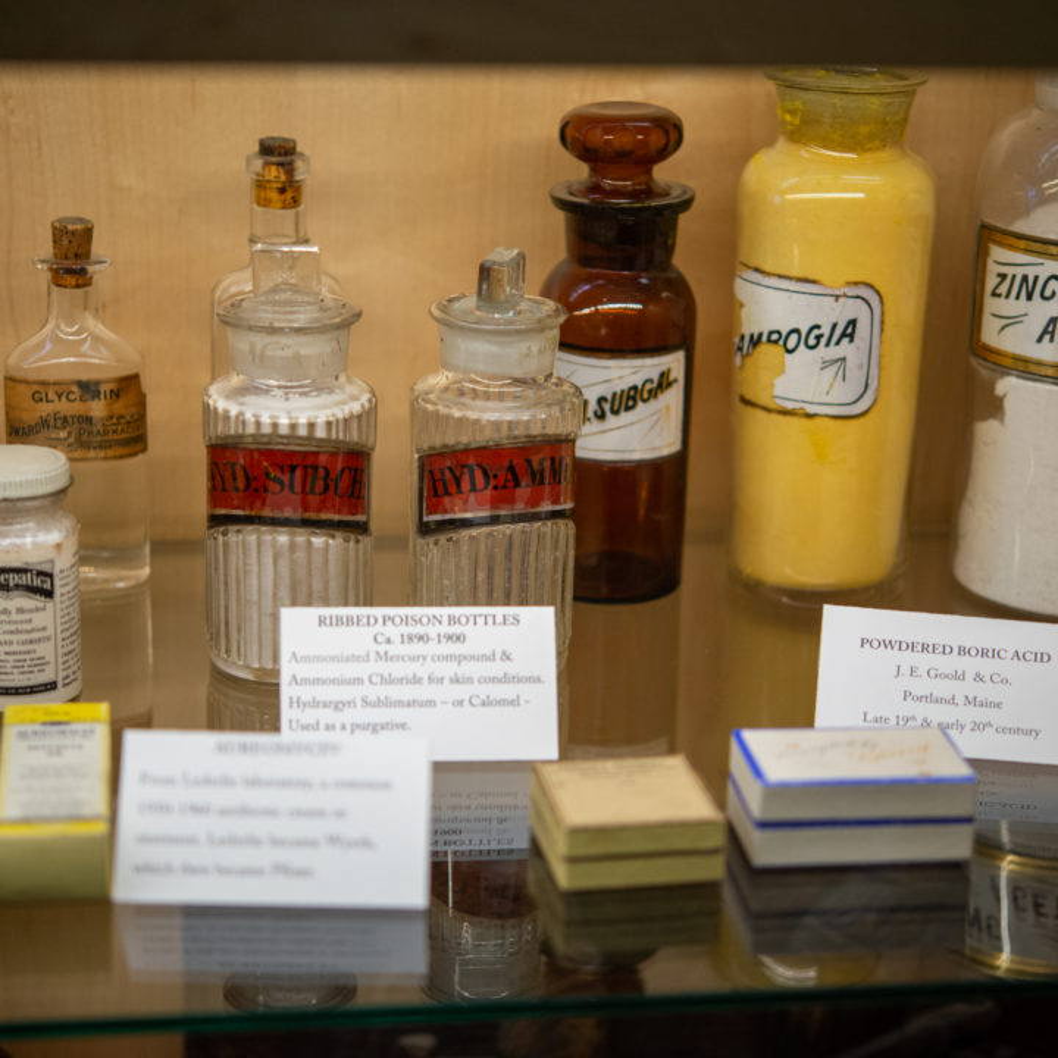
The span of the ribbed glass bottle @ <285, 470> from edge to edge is 56 millimeters.
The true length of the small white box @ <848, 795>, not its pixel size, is 79 millimeters.
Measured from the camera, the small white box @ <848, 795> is 760 millimeters away.
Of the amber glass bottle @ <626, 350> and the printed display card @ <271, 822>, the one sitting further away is the amber glass bottle.
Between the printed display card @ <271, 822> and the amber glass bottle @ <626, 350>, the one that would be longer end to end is the amber glass bottle.
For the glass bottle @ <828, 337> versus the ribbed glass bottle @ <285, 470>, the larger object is the glass bottle.
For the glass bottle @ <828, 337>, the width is 71 millimeters.
